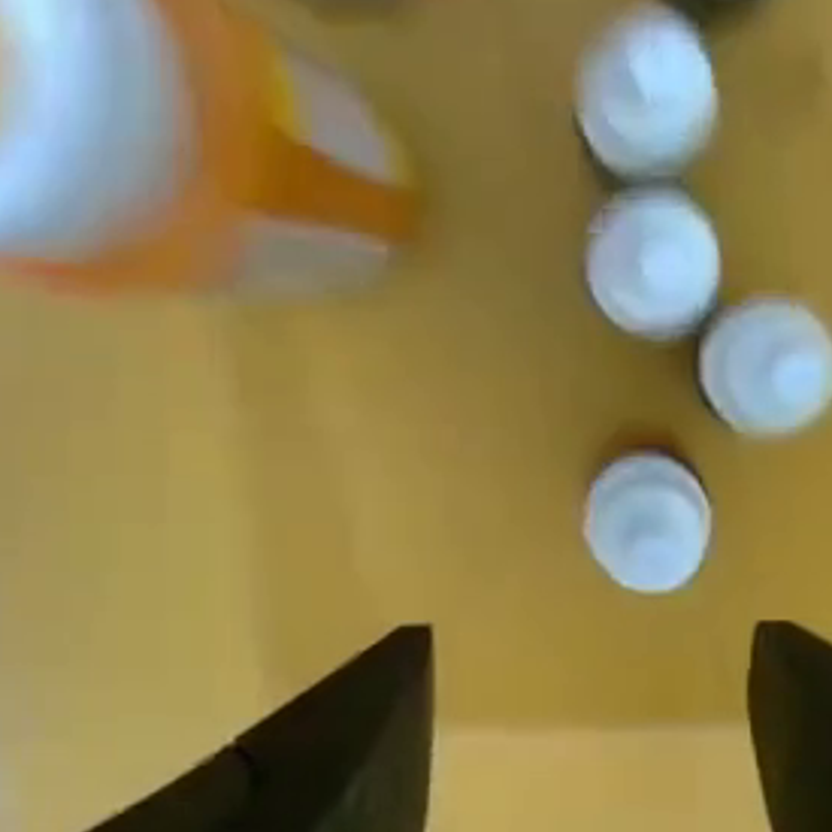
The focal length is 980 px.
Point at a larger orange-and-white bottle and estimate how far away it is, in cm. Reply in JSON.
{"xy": [52, 110], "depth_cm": 7.1}
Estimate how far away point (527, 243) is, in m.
0.178
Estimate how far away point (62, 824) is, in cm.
20.7
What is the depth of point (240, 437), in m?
0.189
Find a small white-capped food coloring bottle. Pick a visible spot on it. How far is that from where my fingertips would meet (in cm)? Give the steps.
Where the fingertips would meet: at (604, 669), depth ≈ 11.0 cm
Small white-capped food coloring bottle: at (648, 518), depth ≈ 15.2 cm
Forward = object depth - fingertip depth = 15.2 - 11.0 = 4.2 cm
Right of the fingertips ≈ 1.1 cm
Down from the fingertips ≈ -1.6 cm
Distance = sqrt(forward^2 + right^2 + down^2) = sqrt(4.2^2 + 1.1^2 + (-1.6)^2) = 4.6 cm
